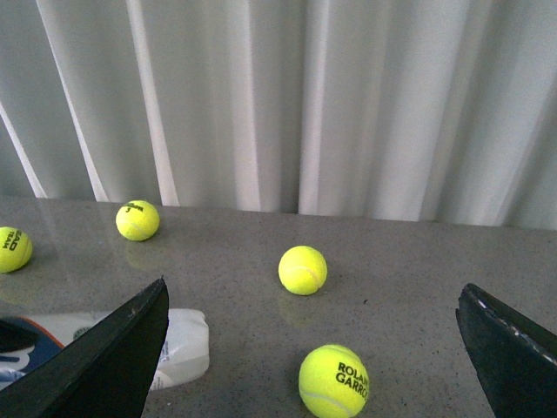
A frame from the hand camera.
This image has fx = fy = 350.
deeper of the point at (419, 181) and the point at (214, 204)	point at (214, 204)
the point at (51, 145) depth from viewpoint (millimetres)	703
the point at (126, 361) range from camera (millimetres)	77
